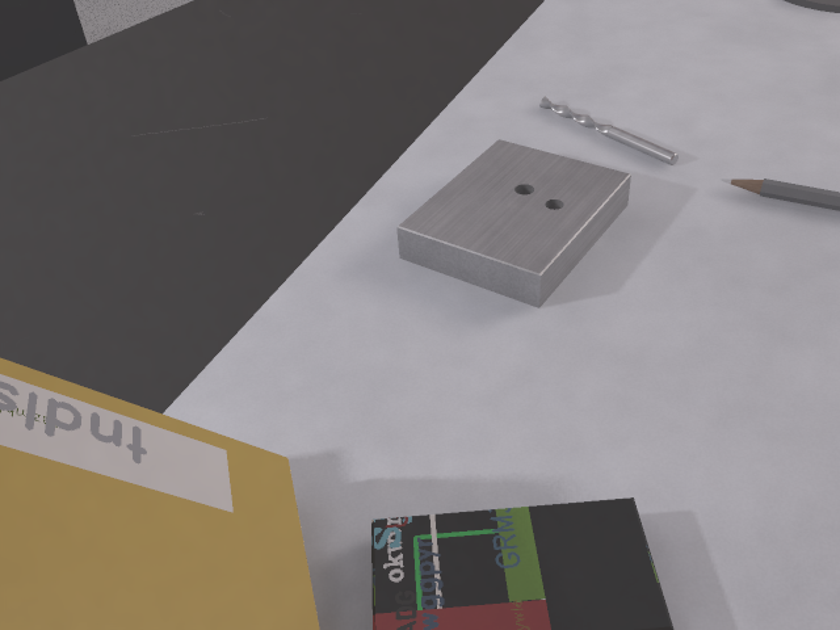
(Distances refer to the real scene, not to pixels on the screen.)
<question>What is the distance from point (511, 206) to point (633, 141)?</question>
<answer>9 cm</answer>
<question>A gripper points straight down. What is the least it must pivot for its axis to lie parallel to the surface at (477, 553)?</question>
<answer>90°</answer>
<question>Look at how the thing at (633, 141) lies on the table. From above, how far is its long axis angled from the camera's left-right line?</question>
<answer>51°</answer>
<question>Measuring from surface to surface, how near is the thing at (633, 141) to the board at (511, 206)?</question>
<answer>4 cm</answer>
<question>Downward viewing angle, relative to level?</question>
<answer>40°</answer>
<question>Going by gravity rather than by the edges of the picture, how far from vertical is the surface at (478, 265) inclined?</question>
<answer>0°</answer>
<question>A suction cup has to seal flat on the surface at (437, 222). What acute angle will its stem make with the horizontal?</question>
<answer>90°</answer>
